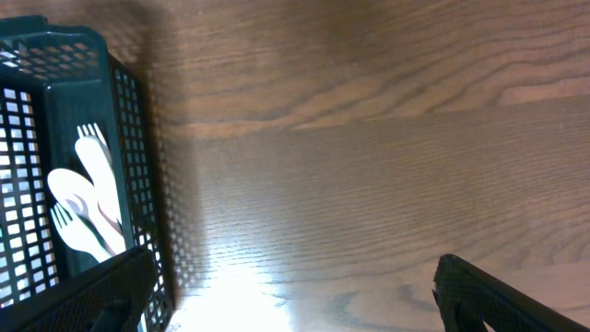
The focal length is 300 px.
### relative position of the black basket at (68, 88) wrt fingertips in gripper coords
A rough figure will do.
left by 233 mm, up by 16 mm, forward by 238 mm

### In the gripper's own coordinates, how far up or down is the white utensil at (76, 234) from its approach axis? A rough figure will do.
down by 108 mm

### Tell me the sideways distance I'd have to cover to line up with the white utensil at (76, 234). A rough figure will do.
left by 208 mm

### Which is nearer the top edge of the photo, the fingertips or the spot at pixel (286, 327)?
the fingertips

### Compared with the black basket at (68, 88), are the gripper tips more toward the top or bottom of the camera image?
bottom

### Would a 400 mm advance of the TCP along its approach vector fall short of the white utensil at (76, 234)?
nope

